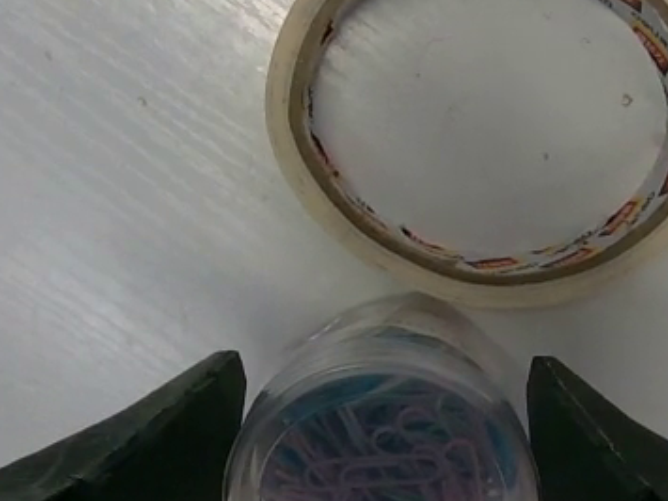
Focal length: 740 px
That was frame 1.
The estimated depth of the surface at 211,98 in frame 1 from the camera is 17.1 centimeters.
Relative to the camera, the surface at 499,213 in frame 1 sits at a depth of 17.4 centimeters.
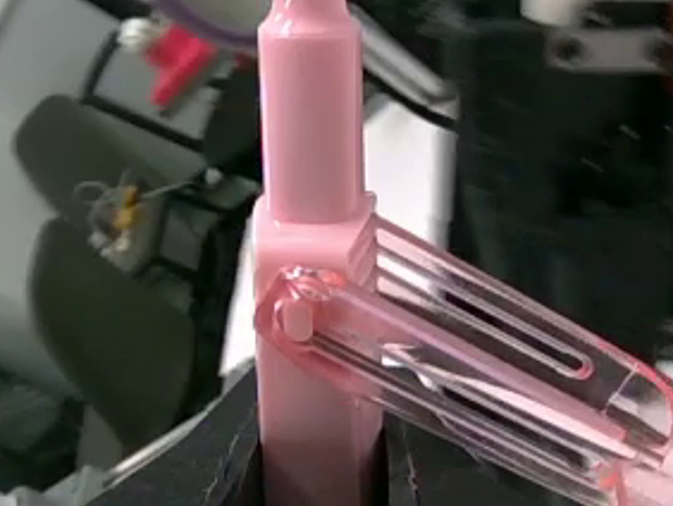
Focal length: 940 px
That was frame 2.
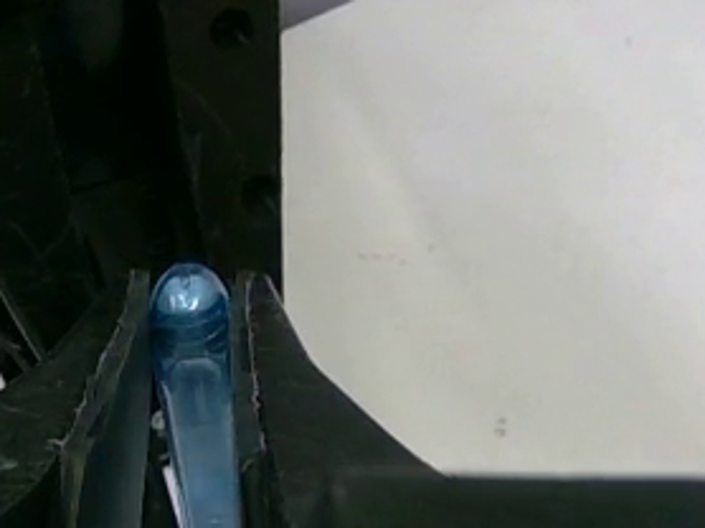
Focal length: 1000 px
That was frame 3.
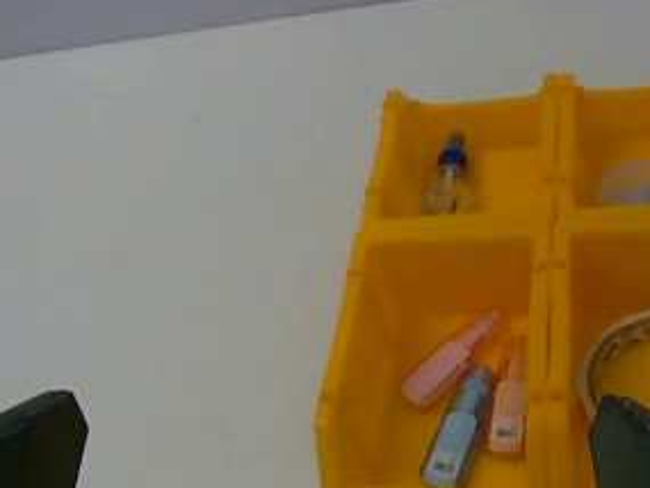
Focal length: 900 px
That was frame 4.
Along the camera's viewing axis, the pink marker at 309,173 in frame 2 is 9.9 centimeters out.
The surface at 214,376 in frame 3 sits 14.3 centimeters from the camera.
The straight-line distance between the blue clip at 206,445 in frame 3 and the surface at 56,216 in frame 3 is 5.0 centimeters.
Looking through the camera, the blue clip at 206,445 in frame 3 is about 15.2 centimeters away.
